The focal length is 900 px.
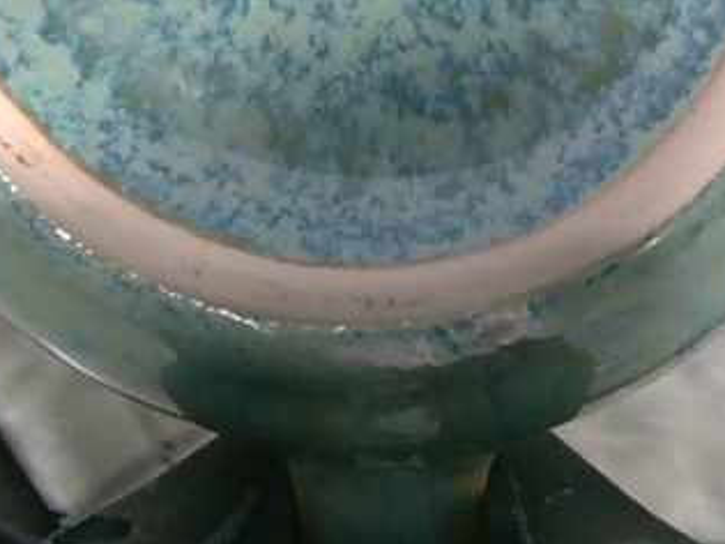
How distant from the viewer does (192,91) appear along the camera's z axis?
70 mm

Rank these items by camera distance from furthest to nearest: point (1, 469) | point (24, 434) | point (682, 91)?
point (24, 434), point (1, 469), point (682, 91)

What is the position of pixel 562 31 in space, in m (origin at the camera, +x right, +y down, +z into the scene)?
(0.015, -0.018, 0.066)

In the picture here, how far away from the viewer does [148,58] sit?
0.070 meters

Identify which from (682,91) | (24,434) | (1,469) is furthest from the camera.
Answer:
(24,434)

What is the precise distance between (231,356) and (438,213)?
0.023 meters

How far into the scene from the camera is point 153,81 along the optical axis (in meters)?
0.070

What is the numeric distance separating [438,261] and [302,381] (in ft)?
0.059

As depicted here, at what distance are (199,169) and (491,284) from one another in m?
0.024

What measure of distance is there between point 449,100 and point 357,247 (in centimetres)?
1.3

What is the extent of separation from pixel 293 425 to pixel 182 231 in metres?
0.023

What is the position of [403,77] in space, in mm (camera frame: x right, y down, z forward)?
(3, -15, 68)

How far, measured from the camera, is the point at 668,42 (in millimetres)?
66

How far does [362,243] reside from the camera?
0.227 feet

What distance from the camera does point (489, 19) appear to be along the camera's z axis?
0.067 meters

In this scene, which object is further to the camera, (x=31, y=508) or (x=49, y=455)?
(x=49, y=455)

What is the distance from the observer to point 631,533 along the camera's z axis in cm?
7.5

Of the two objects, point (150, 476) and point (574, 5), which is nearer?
point (574, 5)

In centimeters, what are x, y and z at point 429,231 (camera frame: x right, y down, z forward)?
(0.5, -0.3, 6.9)

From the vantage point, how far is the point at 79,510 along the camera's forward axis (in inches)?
10.63

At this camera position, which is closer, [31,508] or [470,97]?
[470,97]

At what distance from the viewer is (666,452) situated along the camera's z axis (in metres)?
0.326
